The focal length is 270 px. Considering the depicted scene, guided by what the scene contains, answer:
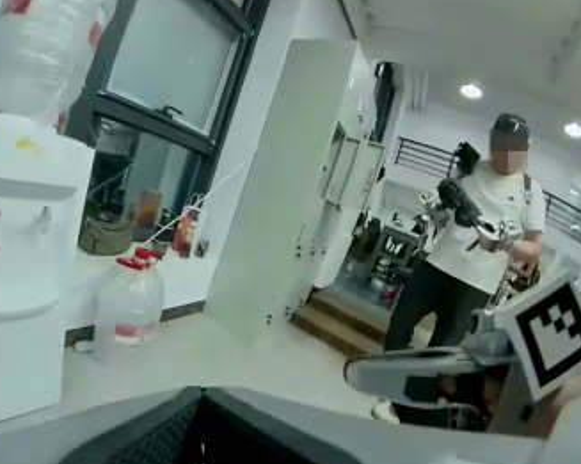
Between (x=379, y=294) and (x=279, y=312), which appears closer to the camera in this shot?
(x=279, y=312)

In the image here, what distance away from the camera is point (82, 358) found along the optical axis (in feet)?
2.611

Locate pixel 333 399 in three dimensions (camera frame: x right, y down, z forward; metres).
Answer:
(0.275, 0.882, 1.347)

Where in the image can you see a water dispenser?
(15,260)

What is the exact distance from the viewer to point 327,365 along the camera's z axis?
169.2 cm

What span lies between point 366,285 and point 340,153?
7.012 ft

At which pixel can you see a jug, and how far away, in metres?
[134, 303], 0.824 metres

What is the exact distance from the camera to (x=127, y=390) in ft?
2.559

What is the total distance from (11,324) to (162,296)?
588 millimetres

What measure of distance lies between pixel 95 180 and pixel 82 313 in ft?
2.228

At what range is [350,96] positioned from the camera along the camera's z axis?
1.546 metres

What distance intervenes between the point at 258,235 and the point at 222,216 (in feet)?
0.854

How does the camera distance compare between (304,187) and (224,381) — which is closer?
(224,381)

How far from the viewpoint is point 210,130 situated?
1621 mm

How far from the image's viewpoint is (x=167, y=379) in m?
0.953

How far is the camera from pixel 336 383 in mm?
1524

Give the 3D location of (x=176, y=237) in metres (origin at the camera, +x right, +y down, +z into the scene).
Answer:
(-0.651, 0.025, 1.461)

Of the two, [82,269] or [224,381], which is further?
[224,381]

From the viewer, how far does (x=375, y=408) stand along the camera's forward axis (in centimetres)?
141.4
